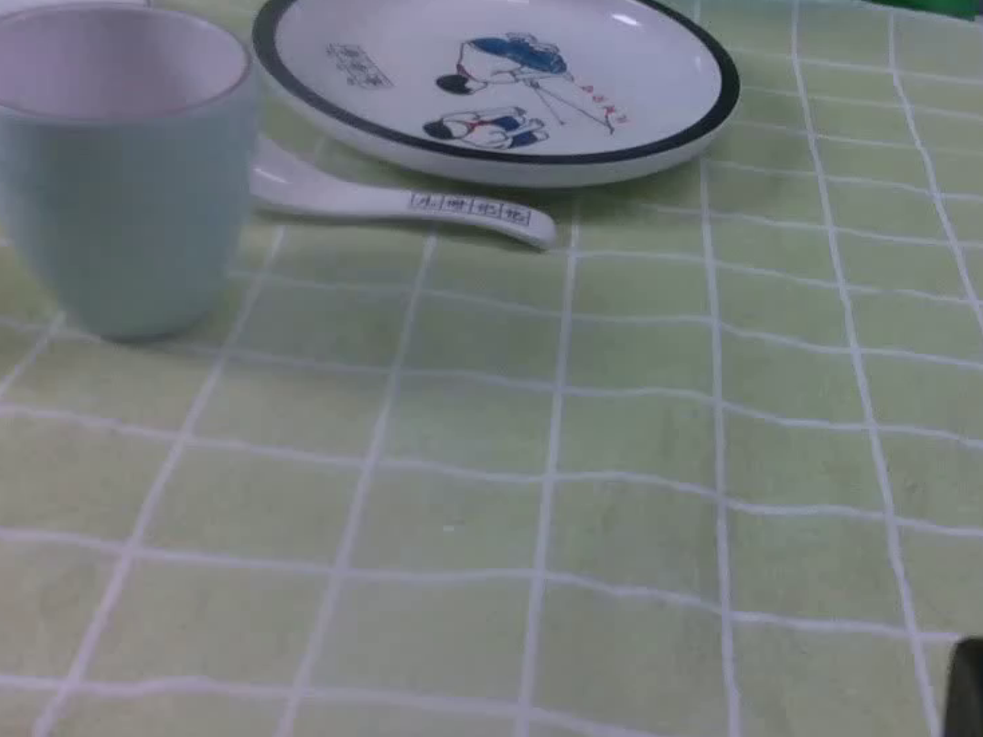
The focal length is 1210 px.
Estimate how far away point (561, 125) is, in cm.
46.4
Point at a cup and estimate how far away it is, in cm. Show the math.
Position in the image: (103, 89)
Edges: (105, 4), (105, 337)
Span in the image = 337 - 4 = 333 px
Real span ~ 9.2 cm
Depth = focal length * real span / span in the image = 1210 * 9.2 / 333 = 33.4 cm
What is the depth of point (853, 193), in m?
0.467
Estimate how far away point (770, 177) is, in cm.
46.7
